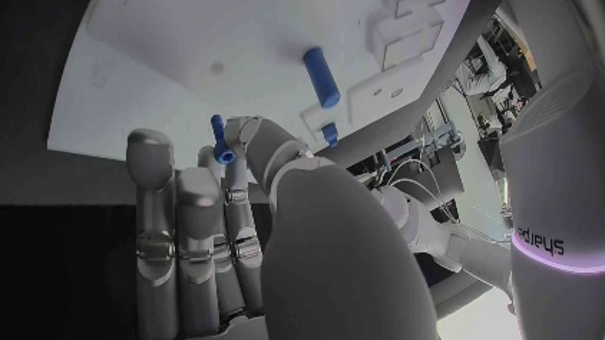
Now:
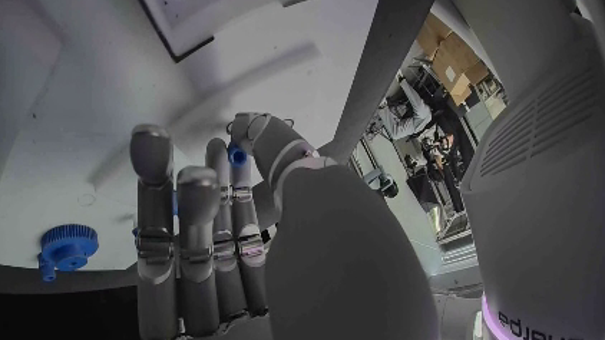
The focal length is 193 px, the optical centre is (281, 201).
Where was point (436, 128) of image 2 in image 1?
[511, 89]
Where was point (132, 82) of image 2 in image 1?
[349, 69]
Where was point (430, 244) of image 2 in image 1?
[494, 216]
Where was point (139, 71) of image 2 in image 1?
[354, 65]
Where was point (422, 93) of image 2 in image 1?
[497, 50]
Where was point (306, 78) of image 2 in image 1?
[414, 69]
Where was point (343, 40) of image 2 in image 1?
[434, 50]
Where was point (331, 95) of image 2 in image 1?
[423, 74]
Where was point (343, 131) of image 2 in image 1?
[425, 93]
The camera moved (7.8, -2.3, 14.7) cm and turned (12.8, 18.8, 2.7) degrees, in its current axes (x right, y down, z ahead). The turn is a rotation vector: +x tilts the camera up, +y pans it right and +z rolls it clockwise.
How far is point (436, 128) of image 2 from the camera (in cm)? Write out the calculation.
Match in image 1: (511, 89)
Lens distortion: too large to triangulate
Estimated depth: about 208.7 cm
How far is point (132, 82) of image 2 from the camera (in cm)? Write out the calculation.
Match in image 1: (349, 69)
Lens distortion: too large to triangulate
Estimated depth: about 7.4 cm
